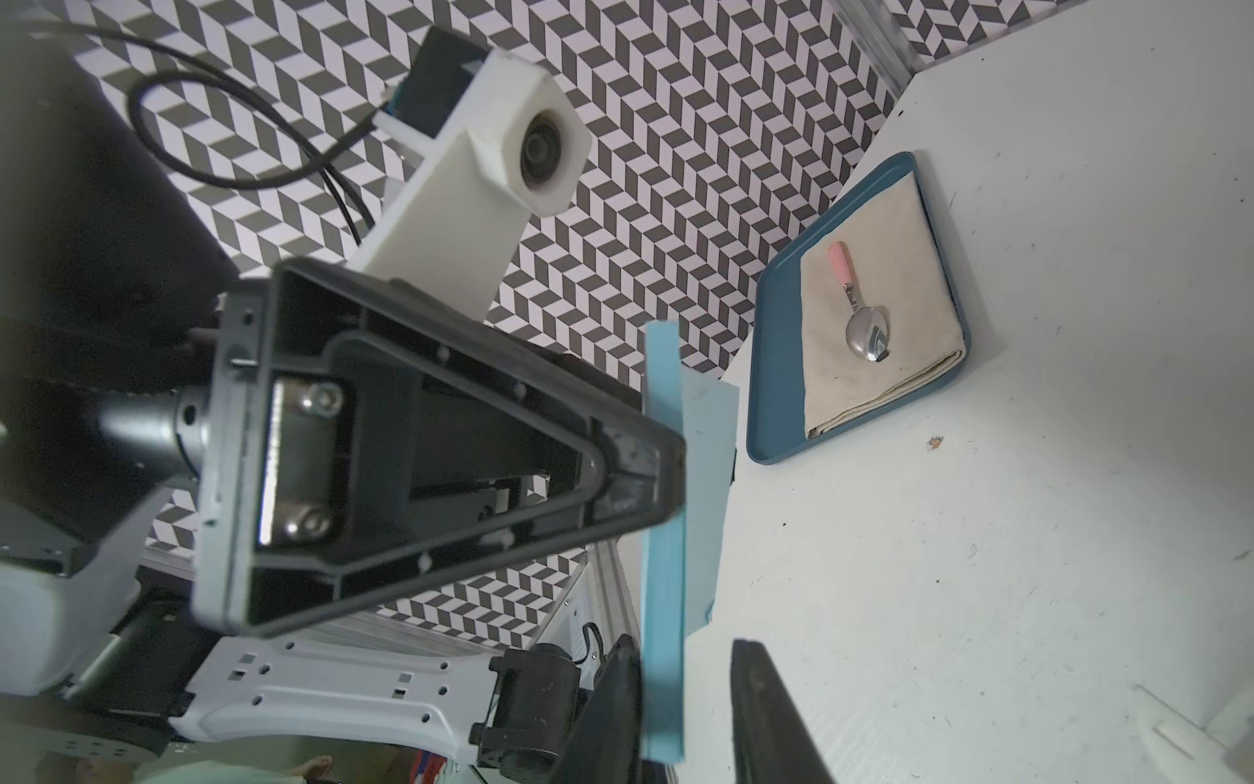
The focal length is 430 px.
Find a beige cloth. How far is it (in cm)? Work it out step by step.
Position in the image: (885, 235)
Endpoints: (802, 324), (945, 279)
Size in the image = √((945 - 802)² + (324 - 279)²) = 150 px
Real size ≈ 13.4 cm
Depth = focal length × real size / size in the image = 430 × 13.4 / 150 = 38.4 cm
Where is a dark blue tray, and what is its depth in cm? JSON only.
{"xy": [777, 385], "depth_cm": 46.4}
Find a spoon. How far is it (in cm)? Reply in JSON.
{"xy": [868, 322], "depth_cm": 38.1}
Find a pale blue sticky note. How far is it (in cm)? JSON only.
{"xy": [659, 671], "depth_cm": 8.1}
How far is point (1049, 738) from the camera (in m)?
0.193
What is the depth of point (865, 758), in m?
0.248
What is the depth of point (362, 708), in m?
0.299
